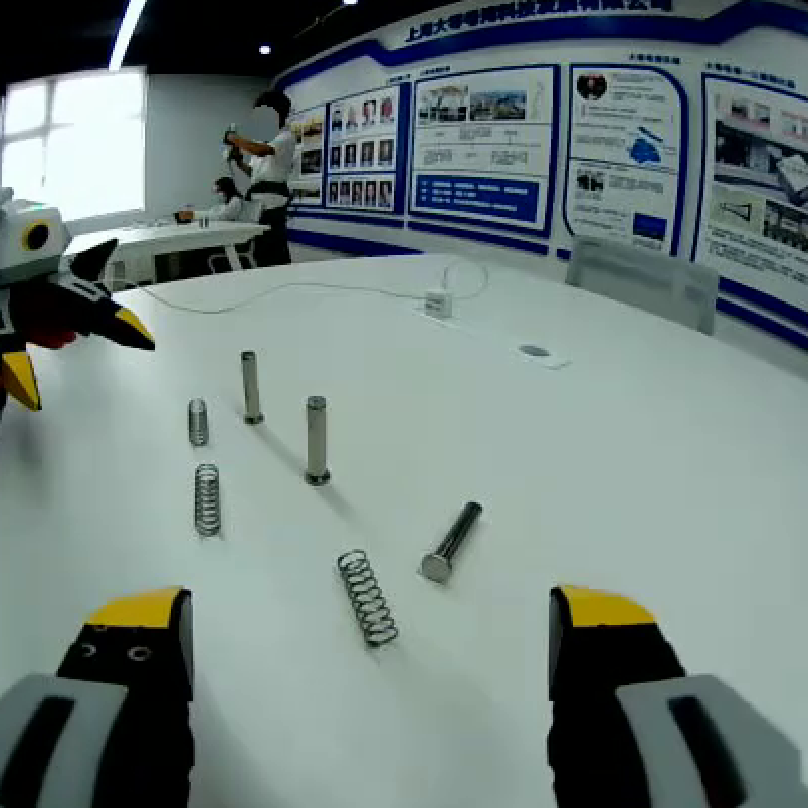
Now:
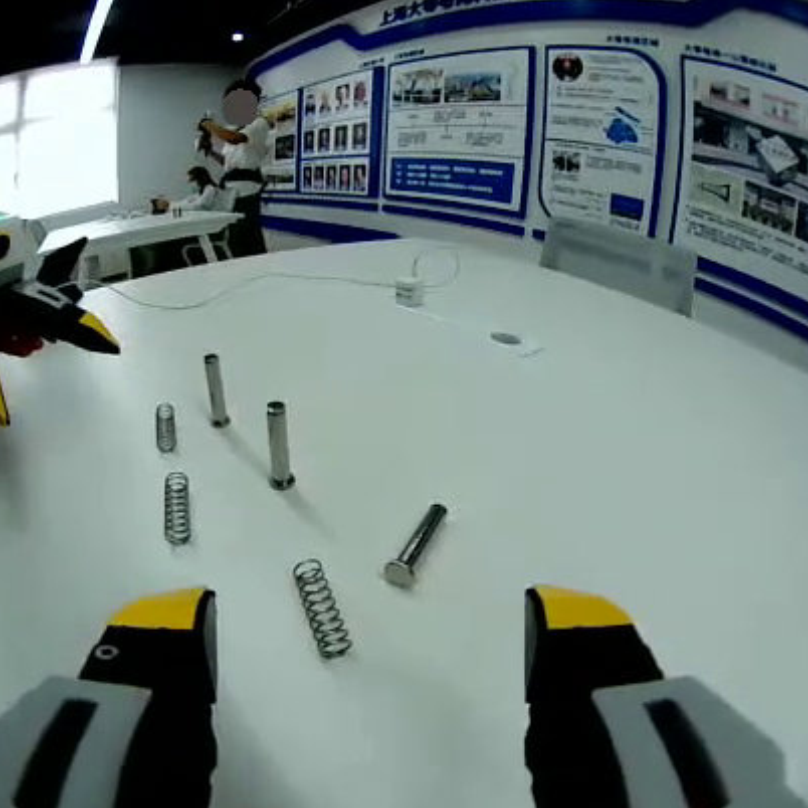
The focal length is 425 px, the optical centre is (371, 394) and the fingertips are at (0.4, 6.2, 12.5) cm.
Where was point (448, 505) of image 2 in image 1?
[483, 504]
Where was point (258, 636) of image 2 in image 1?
[296, 625]
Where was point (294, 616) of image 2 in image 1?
[338, 605]
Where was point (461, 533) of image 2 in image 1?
[494, 531]
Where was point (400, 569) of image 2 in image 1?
[439, 563]
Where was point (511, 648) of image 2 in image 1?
[535, 645]
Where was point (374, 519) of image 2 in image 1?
[408, 516]
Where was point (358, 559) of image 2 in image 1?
[394, 554]
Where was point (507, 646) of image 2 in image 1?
[532, 643]
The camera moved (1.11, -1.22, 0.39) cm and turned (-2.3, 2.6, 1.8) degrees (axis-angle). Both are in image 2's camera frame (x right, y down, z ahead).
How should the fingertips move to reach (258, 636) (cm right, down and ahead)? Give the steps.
In image 1: (296, 625)
Lens distortion: too large to triangulate
Estimated depth ≈ 17.1 cm
Right of the camera ≈ -5.3 cm
Down from the camera ≈ 11.3 cm
From the fingertips = (right, down, depth) − fingertips = (-5.3, 11.3, 17.1) − (0.4, 6.2, 12.5) = (-5.7, 5.1, 4.6) cm
Between the fingers? no
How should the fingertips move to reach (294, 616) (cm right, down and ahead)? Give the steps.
In image 1: (338, 605)
Lens distortion: too large to triangulate
Estimated depth ≈ 18.3 cm
Right of the camera ≈ -3.7 cm
Down from the camera ≈ 10.7 cm
From the fingertips = (right, down, depth) − fingertips = (-3.7, 10.7, 18.3) − (0.4, 6.2, 12.5) = (-4.1, 4.5, 5.8) cm
Between the fingers? no
